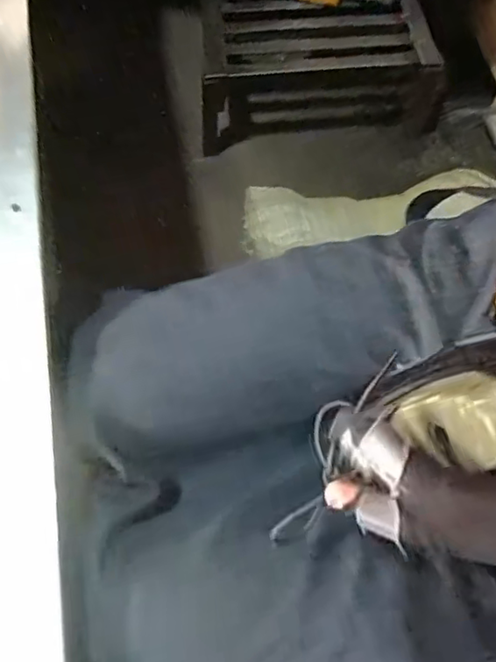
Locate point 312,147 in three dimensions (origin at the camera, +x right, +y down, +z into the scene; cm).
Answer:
(14.9, -42.7, 130.1)

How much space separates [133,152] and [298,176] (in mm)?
384

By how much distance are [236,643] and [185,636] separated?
28mm

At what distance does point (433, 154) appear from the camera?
1279mm

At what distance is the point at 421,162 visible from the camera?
1284 millimetres

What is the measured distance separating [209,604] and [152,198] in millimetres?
1049

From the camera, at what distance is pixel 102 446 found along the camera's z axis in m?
0.379

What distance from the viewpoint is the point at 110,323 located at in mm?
391

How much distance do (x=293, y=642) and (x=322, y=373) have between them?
0.152 metres

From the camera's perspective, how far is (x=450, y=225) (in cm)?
47.7

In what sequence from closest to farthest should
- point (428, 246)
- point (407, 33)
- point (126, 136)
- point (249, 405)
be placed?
point (249, 405), point (428, 246), point (407, 33), point (126, 136)

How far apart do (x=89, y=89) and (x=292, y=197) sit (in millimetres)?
701

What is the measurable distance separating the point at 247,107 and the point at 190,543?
3.317 ft

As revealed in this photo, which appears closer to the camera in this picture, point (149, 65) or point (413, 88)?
point (149, 65)

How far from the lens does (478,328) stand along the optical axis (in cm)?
42.9

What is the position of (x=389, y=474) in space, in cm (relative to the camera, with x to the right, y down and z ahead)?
(5.7, 5.4, 25.6)

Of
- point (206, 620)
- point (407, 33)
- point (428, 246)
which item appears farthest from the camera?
point (407, 33)

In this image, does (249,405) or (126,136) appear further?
(126,136)

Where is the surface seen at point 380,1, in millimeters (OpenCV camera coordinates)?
(266, -655, 1063)

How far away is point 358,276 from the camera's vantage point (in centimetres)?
43.9

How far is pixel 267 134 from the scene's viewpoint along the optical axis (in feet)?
4.161

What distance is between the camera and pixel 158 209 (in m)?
1.304
